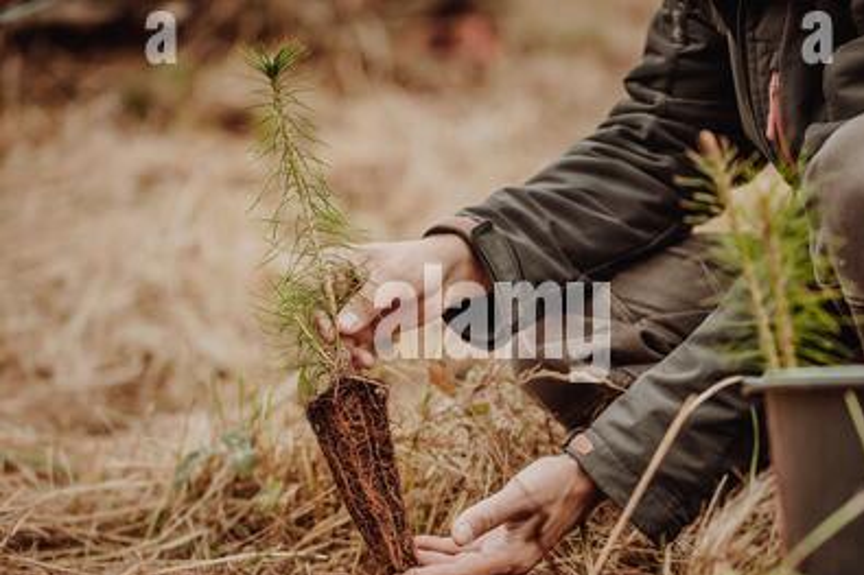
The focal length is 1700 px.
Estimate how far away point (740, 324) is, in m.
1.333
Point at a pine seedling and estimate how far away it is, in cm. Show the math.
Position in the image: (316, 311)
Edges: (263, 53), (386, 569)
Span in the image = sqrt((386 - 263)^2 + (569 - 53)^2) = 530 px
Actual span: about 45.6 cm
Depth = focal length * actual span / span in the image = 1700 * 45.6 / 530 = 146.3 cm
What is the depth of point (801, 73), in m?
1.446
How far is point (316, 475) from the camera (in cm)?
176.4
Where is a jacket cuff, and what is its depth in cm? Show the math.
Position in the image: (624, 484)
Edges: (571, 438), (676, 532)
Span in the image = sqrt((676 - 571)^2 + (532 - 438)^2) = 141 px
Actual span: about 11.5 cm
Depth = focal length * actual span / span in the image = 1700 * 11.5 / 141 = 138.7 cm
